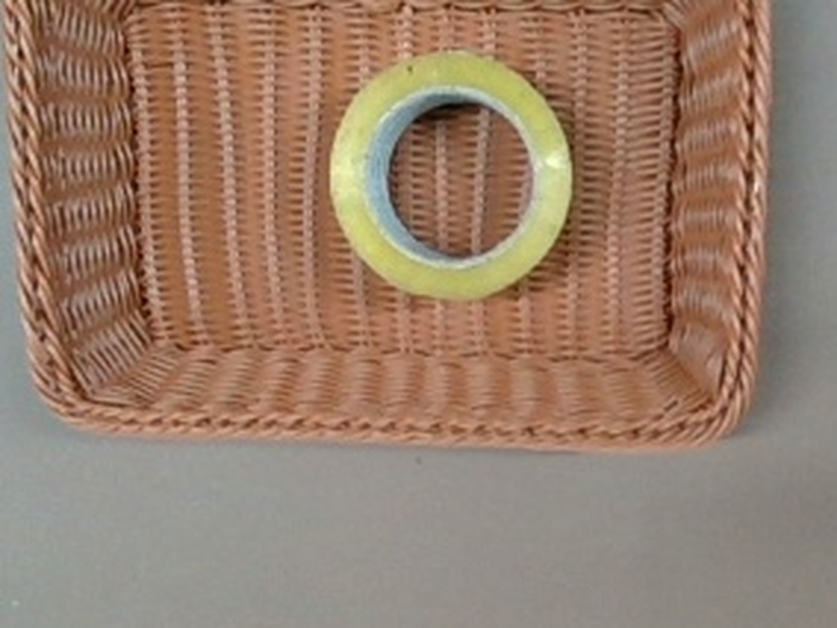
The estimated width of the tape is 4.5 inches.
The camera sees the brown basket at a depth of 22.2 inches.
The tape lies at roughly 21.0 inches from the camera.
